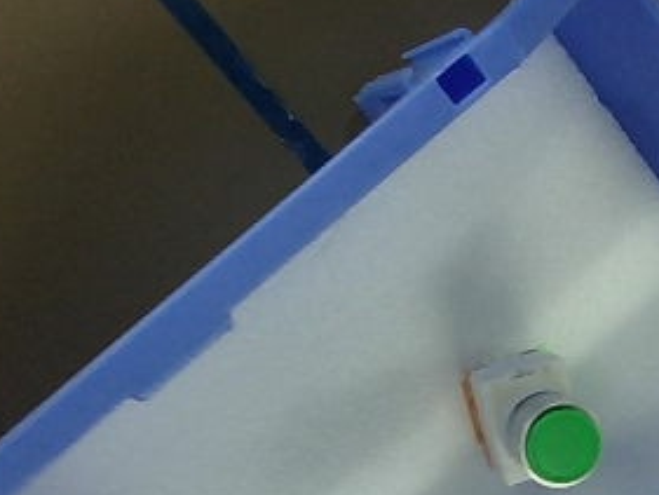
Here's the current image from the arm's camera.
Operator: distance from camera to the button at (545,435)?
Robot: Roughly 352 millimetres
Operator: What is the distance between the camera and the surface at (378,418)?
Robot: Roughly 399 millimetres
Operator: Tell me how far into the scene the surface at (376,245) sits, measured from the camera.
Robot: Roughly 393 millimetres
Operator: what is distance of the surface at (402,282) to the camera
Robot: Roughly 395 millimetres
